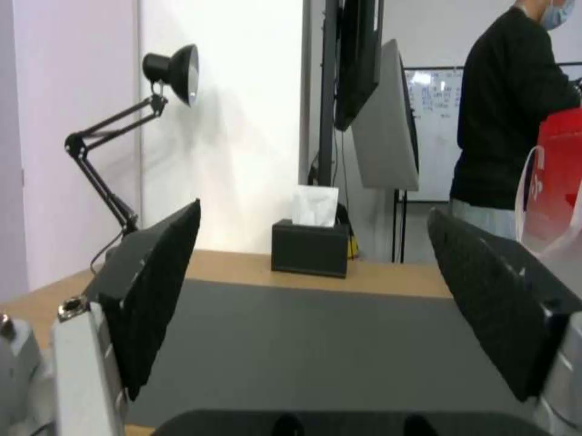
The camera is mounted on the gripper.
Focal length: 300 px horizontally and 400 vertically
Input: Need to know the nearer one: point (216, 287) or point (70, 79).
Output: Point (216, 287).
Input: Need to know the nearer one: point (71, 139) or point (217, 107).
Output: Point (71, 139).
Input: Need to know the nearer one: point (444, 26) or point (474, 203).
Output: Point (474, 203).
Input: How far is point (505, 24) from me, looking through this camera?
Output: Around 116.5 centimetres.
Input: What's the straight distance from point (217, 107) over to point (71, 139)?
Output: Around 40.1 centimetres.
